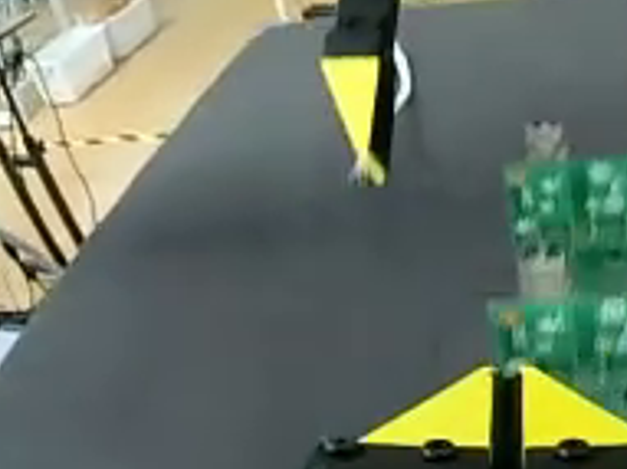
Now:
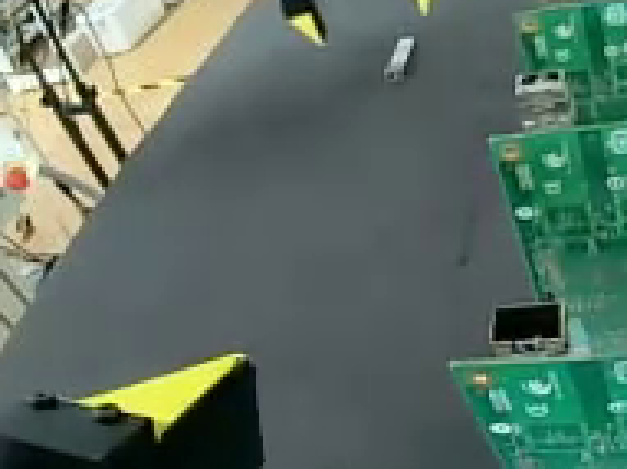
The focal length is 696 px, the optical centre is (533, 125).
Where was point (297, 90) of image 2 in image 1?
[263, 181]
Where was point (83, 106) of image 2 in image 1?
[30, 159]
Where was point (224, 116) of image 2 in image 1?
[187, 206]
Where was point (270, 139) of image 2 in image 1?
[235, 236]
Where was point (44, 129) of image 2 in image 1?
out of view
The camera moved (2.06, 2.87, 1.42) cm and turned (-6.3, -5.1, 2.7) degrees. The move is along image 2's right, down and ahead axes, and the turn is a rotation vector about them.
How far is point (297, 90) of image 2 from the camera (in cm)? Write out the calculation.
In image 1: (263, 181)
Lens distortion: too large to triangulate
Estimated depth ≈ 55.6 cm
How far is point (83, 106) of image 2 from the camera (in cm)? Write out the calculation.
In image 1: (30, 159)
Lens distortion: too large to triangulate
Estimated depth ≈ 146.6 cm
